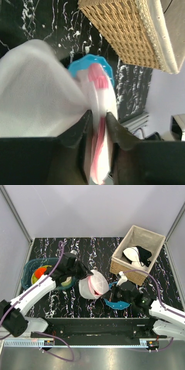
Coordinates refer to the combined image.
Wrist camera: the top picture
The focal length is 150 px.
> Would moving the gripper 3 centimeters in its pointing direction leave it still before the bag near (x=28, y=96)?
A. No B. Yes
B.
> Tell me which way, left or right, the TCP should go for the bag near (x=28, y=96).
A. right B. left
B.
